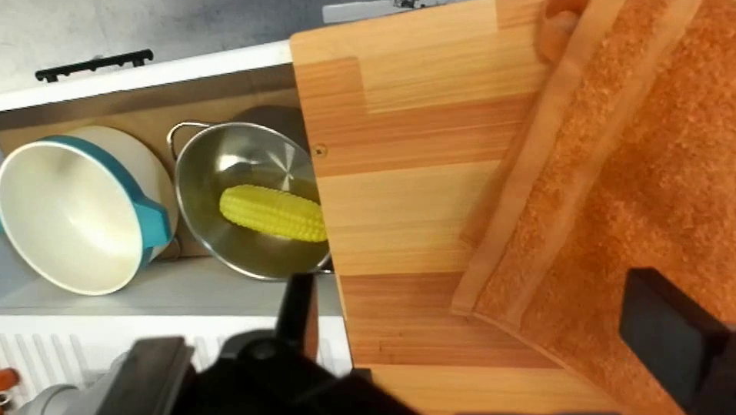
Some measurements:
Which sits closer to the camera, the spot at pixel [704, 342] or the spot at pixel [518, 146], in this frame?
the spot at pixel [704, 342]
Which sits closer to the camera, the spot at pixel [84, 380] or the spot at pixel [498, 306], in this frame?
the spot at pixel [498, 306]
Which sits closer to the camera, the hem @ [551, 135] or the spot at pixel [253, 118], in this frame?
the hem @ [551, 135]
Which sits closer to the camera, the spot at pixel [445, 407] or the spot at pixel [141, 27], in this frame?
the spot at pixel [445, 407]
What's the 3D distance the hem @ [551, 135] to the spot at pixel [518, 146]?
about 0.6in
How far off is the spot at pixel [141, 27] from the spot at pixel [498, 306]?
about 35.1in
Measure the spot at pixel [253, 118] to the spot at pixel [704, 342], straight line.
about 12.1in
